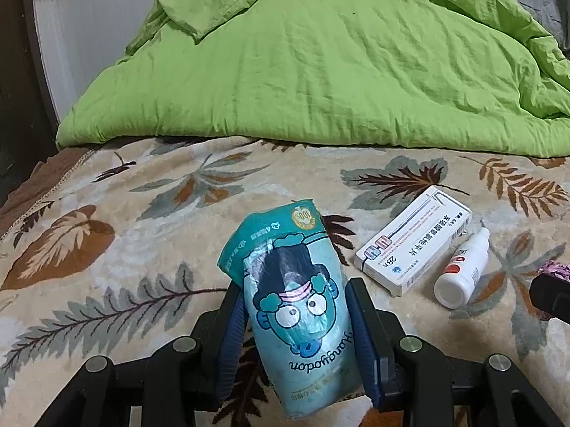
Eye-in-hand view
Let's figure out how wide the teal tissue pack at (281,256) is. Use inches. Close to 1.4 in.
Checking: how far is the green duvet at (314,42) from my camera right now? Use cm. Approximately 44.1 cm.
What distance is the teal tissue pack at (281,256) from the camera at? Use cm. Roughly 10.7 cm from the viewpoint.
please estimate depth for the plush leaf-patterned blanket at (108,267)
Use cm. The camera is 24.8 cm from the plush leaf-patterned blanket at (108,267).
